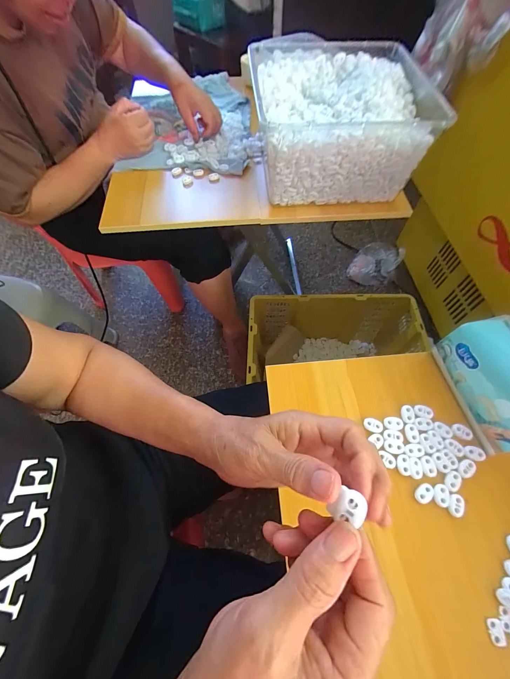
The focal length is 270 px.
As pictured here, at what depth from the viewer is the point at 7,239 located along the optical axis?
4.090ft

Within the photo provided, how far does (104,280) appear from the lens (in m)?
1.15

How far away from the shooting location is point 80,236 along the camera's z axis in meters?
0.69

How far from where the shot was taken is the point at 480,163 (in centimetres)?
85.3

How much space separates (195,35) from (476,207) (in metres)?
1.52

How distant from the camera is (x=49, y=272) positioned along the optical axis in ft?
3.83

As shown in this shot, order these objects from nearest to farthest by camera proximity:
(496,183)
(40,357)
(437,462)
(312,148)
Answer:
1. (40,357)
2. (437,462)
3. (312,148)
4. (496,183)

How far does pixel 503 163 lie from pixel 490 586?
1118 millimetres

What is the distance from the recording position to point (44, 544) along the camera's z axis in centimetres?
18.3

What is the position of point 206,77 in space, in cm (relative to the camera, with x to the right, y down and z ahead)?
(-12.9, -71.0, 76.2)

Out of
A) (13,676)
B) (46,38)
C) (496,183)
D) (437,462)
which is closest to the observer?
(13,676)

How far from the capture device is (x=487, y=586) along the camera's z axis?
0.815 feet

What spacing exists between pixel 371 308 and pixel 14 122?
34.51 inches

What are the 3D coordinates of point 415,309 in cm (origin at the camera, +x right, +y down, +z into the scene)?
(45.6, -8.2, 75.1)

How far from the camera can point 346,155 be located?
44.3 centimetres

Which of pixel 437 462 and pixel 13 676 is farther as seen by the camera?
pixel 437 462

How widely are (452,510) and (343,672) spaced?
23.5 cm

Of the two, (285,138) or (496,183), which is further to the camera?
(496,183)

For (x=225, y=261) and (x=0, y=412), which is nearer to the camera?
(x=0, y=412)

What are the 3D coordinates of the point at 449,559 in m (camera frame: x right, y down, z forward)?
(0.201, 0.228, 0.264)

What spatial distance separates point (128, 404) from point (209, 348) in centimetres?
70.7

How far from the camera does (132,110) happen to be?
55.4 cm

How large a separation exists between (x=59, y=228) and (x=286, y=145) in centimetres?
57.7
